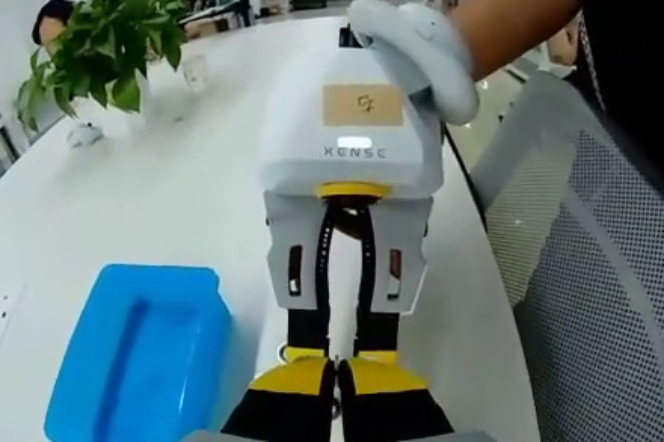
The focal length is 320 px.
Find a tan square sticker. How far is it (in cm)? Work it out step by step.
Location: (367, 106)
Edge pixels: (323, 105), (402, 105)
Apparent size = 402 - 323 = 79 px
True size ≈ 2.5 cm
Distance from the camera = focal length · true size / apparent size = 320 · 2.5 / 79 = 10.1 cm
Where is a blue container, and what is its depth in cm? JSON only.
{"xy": [136, 386], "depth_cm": 19.3}
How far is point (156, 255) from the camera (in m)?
0.305
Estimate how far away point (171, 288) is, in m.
0.234
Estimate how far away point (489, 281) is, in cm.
25.4
